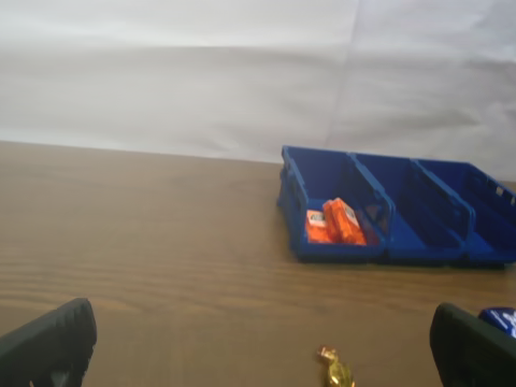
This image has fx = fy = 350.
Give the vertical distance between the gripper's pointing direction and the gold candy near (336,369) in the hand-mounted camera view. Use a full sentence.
Looking through the wrist camera, the vertical separation between the gripper's forward line and the gold candy near (336,369) is 171 millimeters down.
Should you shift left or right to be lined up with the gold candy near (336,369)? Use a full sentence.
The side of the gripper that the gold candy near (336,369) is on is the right.
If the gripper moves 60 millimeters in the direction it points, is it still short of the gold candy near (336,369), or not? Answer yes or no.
Yes
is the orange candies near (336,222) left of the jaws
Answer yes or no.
No
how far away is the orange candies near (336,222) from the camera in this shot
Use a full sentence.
The orange candies near (336,222) lie at roughly 412 millimeters from the camera.
